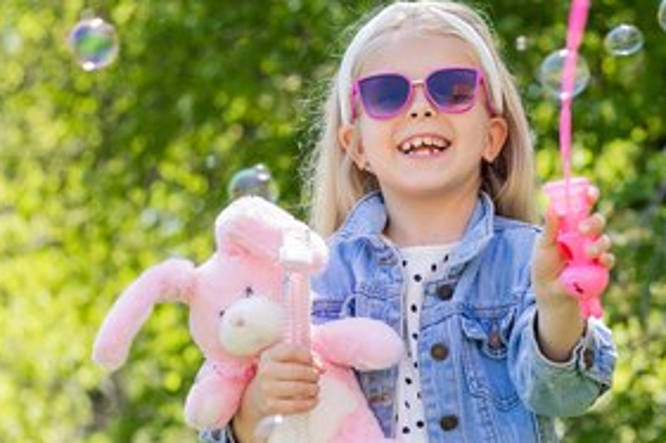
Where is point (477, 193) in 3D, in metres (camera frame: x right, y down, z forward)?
(0.23, -0.05, 2.66)

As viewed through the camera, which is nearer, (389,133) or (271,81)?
(389,133)

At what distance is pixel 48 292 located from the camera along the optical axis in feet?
27.9

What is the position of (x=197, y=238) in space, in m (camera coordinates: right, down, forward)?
(-0.51, 0.06, 6.48)

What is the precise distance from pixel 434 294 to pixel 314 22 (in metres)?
3.71

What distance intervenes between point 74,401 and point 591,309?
10.4 meters

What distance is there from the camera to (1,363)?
427 inches

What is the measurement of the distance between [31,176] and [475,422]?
5805 mm

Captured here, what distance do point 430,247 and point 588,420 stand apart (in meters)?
3.20

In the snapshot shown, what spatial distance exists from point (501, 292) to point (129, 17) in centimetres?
458

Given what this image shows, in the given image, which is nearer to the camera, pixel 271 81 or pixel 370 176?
pixel 370 176

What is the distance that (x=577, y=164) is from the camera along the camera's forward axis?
5.94 m

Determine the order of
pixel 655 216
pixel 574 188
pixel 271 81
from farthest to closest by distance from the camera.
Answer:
pixel 271 81 > pixel 655 216 > pixel 574 188

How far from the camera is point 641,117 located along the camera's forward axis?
5.82 m

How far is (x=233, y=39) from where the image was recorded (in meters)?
6.46

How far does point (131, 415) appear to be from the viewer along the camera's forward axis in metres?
6.61

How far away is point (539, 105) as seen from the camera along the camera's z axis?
5.53 meters

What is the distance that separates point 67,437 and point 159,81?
686cm

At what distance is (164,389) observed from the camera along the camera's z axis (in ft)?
20.9

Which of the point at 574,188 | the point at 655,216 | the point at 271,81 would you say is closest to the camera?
the point at 574,188

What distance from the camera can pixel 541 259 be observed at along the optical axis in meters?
2.18

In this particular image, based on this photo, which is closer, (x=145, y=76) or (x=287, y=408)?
(x=287, y=408)

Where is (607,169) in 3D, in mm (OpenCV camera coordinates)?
(1027, -196, 6254)
